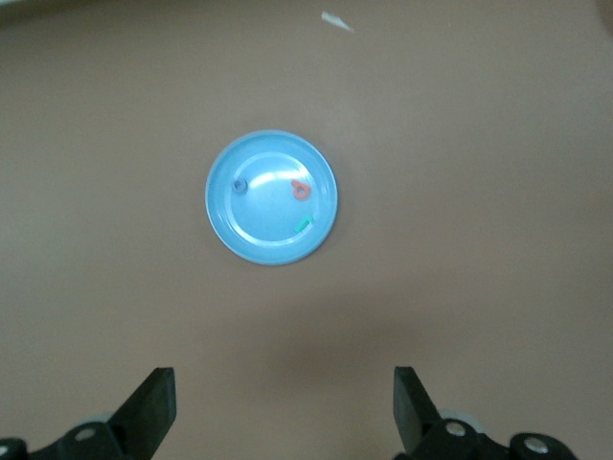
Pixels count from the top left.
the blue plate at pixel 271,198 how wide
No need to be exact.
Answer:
About 20 centimetres across.
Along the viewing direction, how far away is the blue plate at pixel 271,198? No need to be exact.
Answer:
Its depth is about 57 centimetres.
